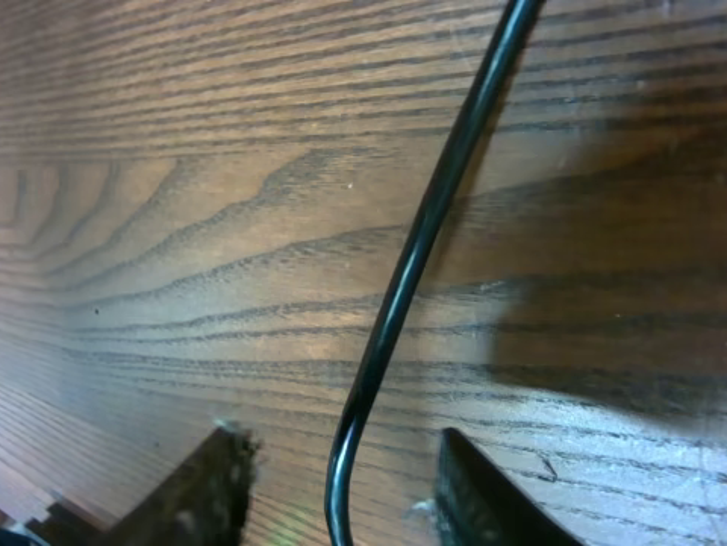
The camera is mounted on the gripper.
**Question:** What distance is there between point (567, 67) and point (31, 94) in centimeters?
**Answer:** roughly 17.4 cm

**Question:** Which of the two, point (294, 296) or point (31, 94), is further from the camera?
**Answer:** point (31, 94)

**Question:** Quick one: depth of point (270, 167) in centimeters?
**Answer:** roughly 12.3 cm

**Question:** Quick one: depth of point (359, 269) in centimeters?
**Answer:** roughly 12.0 cm

